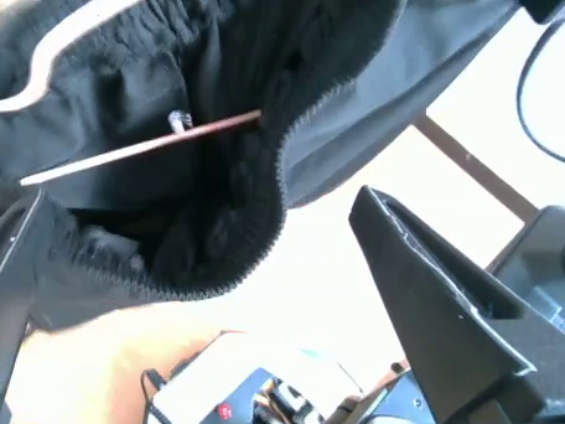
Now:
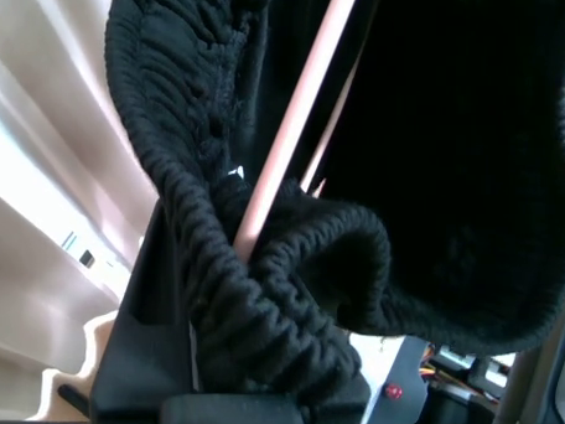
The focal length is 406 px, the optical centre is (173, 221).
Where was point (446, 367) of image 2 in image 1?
[281, 403]
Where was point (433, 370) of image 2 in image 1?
[267, 400]
